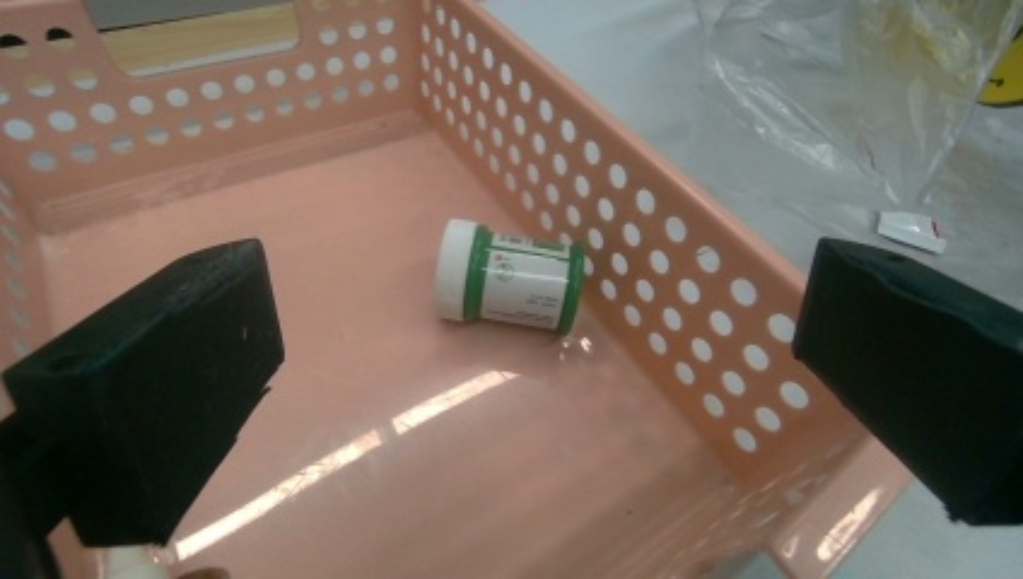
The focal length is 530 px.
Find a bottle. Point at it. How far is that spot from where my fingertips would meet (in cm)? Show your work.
Where the fingertips would meet: pixel (535, 267), depth ~ 10.8 cm
Bottle: pixel (510, 278), depth ~ 19.7 cm
Forward = object depth - fingertip depth = 19.7 - 10.8 = 8.9 cm
Right of the fingertips ~ -0.5 cm
Down from the fingertips ~ 0.0 cm
Total distance = sqrt(forward**2 + right**2 + down**2) = sqrt(8.9**2 + (-0.5)**2 + 0.0**2) = 8.9 cm
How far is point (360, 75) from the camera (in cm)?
27.9
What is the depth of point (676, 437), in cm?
19.8
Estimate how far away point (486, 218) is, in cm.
26.2
